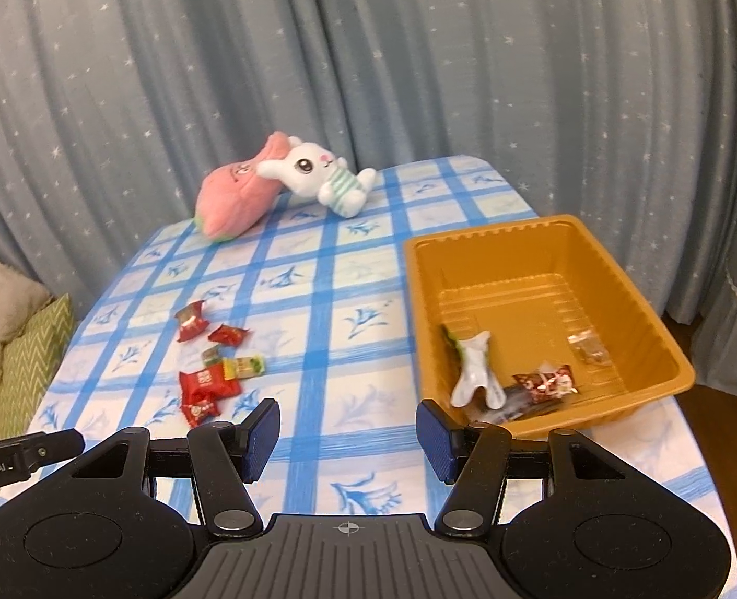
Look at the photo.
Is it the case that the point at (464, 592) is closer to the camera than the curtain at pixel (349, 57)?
Yes.
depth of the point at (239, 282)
Around 571 millimeters.
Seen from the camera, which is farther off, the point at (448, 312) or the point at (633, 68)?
The point at (633, 68).
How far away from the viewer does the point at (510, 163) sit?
Around 883 millimeters.
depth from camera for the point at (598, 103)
Around 810 millimeters.
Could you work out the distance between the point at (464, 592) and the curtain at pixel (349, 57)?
Around 883 millimeters.
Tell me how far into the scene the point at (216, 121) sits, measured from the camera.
Around 809 millimeters.
